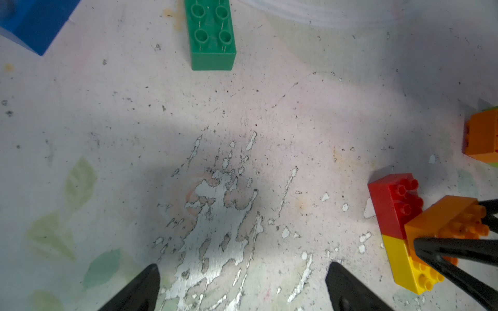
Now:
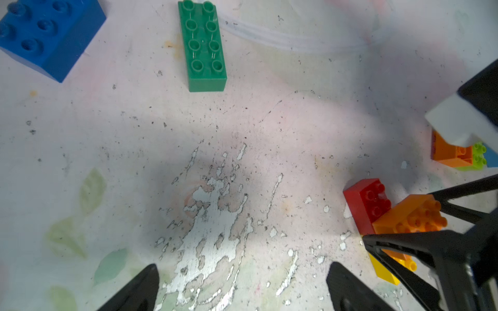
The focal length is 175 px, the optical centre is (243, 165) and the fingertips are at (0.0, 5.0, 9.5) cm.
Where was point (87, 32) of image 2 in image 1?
out of view
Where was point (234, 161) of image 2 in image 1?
[243, 152]
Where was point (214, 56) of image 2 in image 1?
[222, 25]
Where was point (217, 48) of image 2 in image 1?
[225, 16]
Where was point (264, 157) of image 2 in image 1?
[276, 148]
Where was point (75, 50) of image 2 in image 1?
[57, 16]
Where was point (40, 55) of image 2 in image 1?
[11, 19]
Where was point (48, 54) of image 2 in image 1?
[21, 18]
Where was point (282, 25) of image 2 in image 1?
out of view
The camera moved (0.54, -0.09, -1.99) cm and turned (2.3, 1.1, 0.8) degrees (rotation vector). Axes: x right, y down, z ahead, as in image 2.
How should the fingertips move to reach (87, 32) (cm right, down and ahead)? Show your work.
Same point in image 1: out of view, so can't triangulate
Depth ~ 13.5 cm
Right of the camera ~ -12.1 cm
Down from the camera ~ -9.7 cm
Offset = (right, down, depth) - fingertips = (-12.1, -9.7, 13.5) - (0.0, 5.0, 9.5) = (-12.1, -14.7, 4.0) cm
If I closed now, would that point be between the fingertips? no
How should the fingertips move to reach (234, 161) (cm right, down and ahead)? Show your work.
Same point in image 1: (243, 152)
Lens distortion: small
With the camera's turn undone = (243, 152) rotated by (-2.3, -1.1, -0.8) degrees = (240, 159)
Shift in x = 240 - 234 = 6 px, too small to triangulate
Depth ~ 16.1 cm
Right of the camera = (x - centre x) * depth / focal length = (234 - 243) * 16.1 / 175 = -0.8 cm
Down from the camera = (y - centre y) * depth / focal length = (161 - 165) * 16.1 / 175 = -0.4 cm
Offset = (right, down, depth) - fingertips = (-0.8, -0.4, 16.1) - (0.0, 5.0, 9.5) = (-0.8, -5.4, 6.6) cm
If I closed now, would that point be between the fingertips? no
